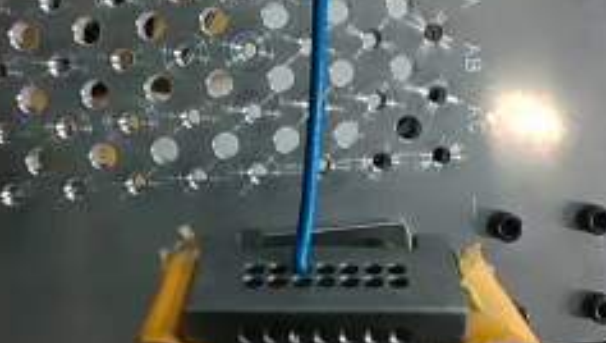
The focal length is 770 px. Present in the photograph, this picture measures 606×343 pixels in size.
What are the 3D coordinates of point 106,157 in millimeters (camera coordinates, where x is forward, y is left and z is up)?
(252, 64, 5)

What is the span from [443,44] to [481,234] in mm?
64

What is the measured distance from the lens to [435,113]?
0.25m

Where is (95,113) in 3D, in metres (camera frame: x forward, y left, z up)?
(0.248, 0.067, 0.018)

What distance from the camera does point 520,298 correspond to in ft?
0.85

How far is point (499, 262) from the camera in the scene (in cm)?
25.7

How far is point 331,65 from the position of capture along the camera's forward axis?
24.9cm

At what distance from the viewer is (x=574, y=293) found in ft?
0.85

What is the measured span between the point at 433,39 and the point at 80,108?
0.380 ft

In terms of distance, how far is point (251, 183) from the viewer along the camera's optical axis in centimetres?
25.2

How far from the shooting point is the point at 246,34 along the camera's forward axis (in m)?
0.25

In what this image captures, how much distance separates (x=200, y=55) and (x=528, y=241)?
124 mm

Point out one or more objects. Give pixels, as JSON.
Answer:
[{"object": "connector", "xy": [328, 298]}]

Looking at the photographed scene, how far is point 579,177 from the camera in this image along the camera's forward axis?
254mm
